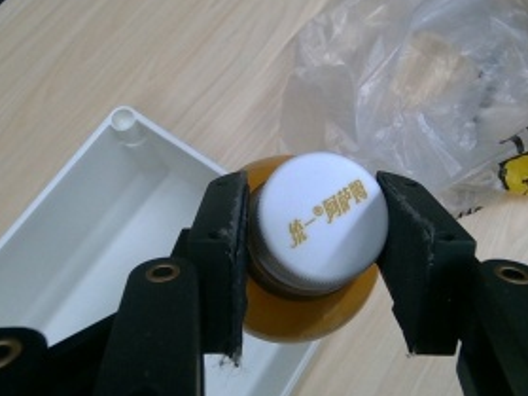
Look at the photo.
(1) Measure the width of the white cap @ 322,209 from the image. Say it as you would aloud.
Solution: one inch
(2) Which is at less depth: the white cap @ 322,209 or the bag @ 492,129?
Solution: the white cap
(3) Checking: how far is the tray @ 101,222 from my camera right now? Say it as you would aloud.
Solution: thirteen inches
